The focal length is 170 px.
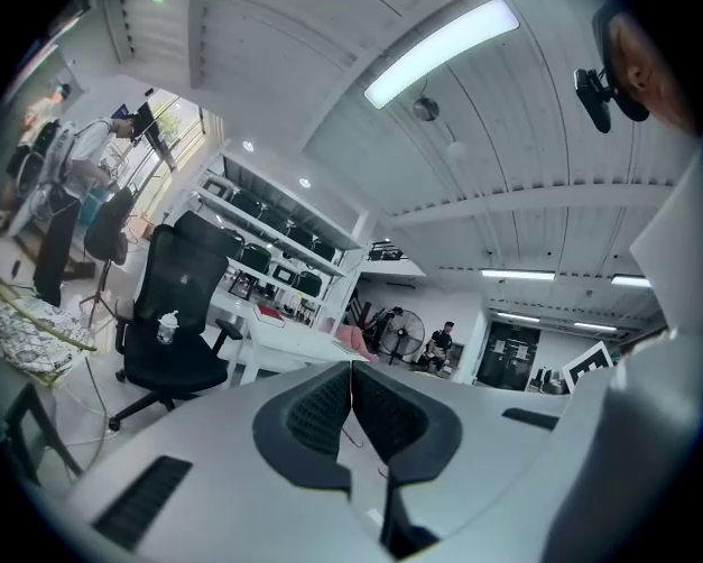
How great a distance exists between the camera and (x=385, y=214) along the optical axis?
120.55 inches

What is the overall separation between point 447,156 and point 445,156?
0.026 metres

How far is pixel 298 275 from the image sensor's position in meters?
1.915

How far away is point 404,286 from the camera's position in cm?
590.7

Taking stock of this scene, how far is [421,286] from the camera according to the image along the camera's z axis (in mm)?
5523

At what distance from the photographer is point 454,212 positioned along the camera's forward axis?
2122mm

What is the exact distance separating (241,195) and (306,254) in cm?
91.9

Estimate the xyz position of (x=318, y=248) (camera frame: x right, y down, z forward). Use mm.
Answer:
(-389, -396, 1986)

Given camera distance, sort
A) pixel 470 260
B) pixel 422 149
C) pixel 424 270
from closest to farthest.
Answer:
pixel 422 149, pixel 470 260, pixel 424 270

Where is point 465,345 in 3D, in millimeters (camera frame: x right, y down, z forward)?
(3182, 1805, 4049)

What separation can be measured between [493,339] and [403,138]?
7.133m

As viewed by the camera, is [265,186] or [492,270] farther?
[492,270]

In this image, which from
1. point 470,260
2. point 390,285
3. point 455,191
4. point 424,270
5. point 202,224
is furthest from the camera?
point 390,285

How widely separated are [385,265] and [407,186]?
374.0 cm

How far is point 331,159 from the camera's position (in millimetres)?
2268

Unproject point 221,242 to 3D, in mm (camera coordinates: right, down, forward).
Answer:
(-908, -270, 1002)

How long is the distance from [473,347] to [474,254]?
10.185 feet

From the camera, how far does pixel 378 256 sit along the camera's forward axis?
621.4cm

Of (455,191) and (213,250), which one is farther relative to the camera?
(455,191)

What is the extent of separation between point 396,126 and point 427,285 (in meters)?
4.822

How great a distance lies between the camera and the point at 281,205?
194.0 centimetres

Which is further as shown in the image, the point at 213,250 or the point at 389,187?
the point at 389,187

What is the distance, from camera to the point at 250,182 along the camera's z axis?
1599 millimetres
